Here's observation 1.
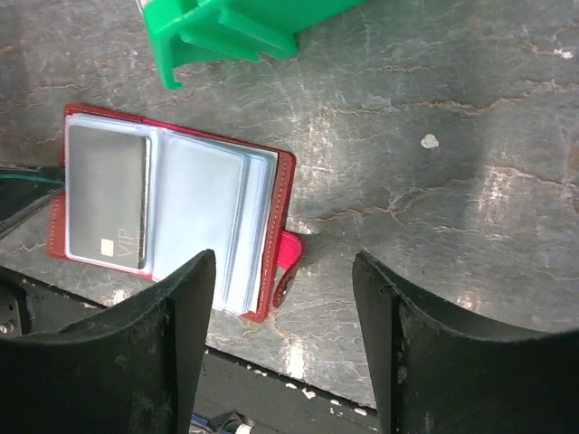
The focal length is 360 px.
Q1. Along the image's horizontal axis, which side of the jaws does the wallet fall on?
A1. left

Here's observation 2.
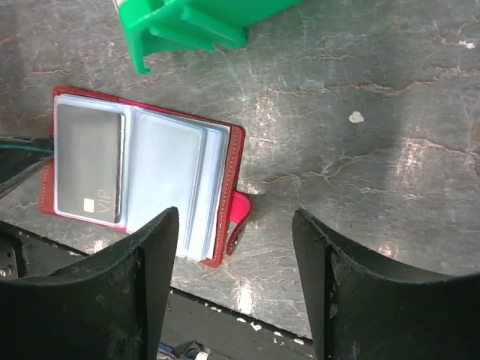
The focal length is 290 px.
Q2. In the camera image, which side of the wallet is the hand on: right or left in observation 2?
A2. right

